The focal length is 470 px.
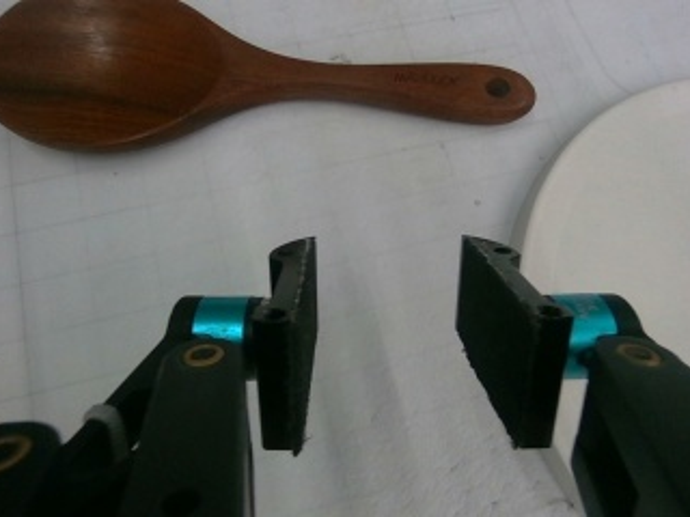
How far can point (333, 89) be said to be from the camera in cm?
18.3

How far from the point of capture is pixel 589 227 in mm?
165

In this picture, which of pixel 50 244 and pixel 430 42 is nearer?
pixel 50 244

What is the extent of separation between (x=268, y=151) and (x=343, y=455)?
0.11 meters

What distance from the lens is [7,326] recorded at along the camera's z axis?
0.517 feet

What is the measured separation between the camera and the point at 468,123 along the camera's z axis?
0.622ft

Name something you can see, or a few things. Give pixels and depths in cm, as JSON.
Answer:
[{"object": "spoon", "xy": [210, 74], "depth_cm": 17.6}]

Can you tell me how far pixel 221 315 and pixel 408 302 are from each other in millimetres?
97

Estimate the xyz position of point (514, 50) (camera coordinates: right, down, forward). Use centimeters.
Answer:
(7.3, -9.0, 20.1)

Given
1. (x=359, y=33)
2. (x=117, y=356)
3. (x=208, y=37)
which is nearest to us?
(x=117, y=356)

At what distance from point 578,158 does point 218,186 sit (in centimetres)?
13.6

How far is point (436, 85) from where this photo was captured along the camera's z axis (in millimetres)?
183

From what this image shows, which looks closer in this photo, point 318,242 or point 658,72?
point 318,242

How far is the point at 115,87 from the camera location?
0.17m

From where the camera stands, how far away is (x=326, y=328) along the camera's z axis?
0.536 feet

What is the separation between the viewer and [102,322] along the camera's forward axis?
0.525 feet

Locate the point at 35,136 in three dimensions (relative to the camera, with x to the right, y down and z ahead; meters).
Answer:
(-0.110, -0.043, 0.164)

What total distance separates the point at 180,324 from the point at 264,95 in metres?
0.12
